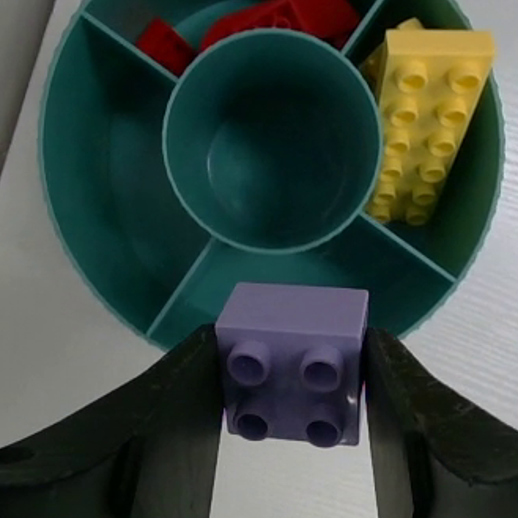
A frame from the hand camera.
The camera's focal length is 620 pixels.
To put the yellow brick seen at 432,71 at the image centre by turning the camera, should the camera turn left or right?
Right.
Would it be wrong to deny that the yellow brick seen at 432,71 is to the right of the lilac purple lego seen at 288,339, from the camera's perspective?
Yes.
